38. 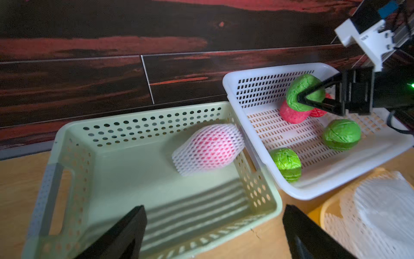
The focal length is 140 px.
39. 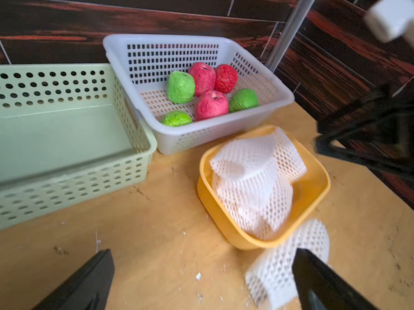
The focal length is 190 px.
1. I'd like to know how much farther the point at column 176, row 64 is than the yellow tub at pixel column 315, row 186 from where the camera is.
8.9 centimeters
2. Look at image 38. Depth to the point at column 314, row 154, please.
36.5 centimeters
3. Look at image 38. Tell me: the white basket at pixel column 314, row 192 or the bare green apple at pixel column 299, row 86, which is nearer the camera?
the white basket
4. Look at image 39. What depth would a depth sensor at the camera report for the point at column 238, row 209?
28.5 centimeters
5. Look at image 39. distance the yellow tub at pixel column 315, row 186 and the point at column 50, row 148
46.8 centimeters
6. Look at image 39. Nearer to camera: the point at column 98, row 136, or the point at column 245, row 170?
the point at column 245, row 170
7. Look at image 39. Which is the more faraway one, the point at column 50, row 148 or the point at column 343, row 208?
the point at column 343, row 208
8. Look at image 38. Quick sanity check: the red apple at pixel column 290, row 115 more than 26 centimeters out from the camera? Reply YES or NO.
YES
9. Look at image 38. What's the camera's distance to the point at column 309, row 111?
35.6 centimeters
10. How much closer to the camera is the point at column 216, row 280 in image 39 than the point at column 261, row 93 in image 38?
12.1 centimeters
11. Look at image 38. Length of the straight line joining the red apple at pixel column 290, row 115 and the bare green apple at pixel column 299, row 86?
8.1 centimeters
